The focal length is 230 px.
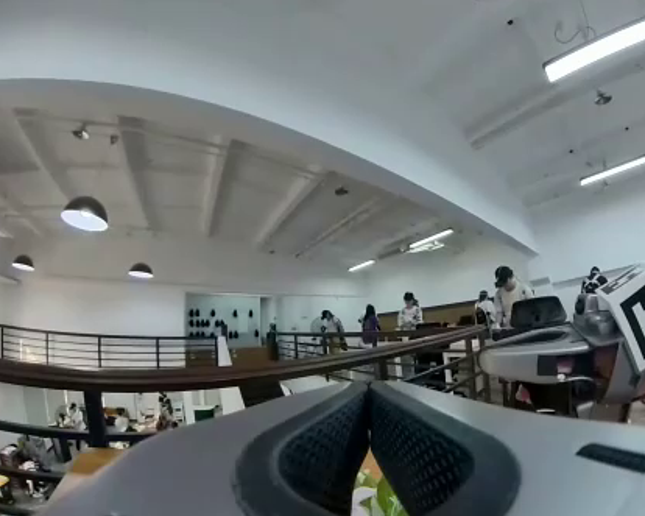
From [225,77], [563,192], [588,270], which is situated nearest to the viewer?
[225,77]

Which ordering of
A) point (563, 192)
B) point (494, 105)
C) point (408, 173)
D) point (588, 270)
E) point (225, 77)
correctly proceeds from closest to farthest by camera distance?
point (225, 77)
point (408, 173)
point (494, 105)
point (588, 270)
point (563, 192)

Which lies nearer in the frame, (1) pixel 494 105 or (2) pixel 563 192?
(1) pixel 494 105

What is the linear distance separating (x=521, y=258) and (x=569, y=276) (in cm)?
124.6

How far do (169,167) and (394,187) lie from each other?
13.256 ft

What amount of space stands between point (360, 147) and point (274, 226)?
14.883 feet

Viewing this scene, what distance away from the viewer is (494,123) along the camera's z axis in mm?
2348

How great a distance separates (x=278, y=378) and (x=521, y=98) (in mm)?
3895

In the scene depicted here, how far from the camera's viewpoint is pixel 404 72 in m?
2.140

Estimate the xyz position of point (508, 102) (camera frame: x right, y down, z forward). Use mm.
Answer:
(2318, -2115, 2145)

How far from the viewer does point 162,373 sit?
2.307ft

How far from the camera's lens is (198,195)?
187.19 inches

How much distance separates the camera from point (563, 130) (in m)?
2.170

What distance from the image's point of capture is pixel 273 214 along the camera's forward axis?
565.0cm

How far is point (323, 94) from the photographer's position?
1.448 m

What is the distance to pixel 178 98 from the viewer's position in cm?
95.6

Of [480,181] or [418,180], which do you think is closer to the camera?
[418,180]

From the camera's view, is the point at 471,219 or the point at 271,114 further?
the point at 471,219

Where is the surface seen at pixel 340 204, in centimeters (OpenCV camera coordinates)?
(36.8, -114.7, 500.8)

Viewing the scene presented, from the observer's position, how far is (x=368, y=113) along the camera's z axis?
166.4cm

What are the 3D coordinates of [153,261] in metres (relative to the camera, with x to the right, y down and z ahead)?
(-4.491, 0.052, 5.784)

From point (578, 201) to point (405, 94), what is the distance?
467.1 cm

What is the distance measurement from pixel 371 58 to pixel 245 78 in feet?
5.360
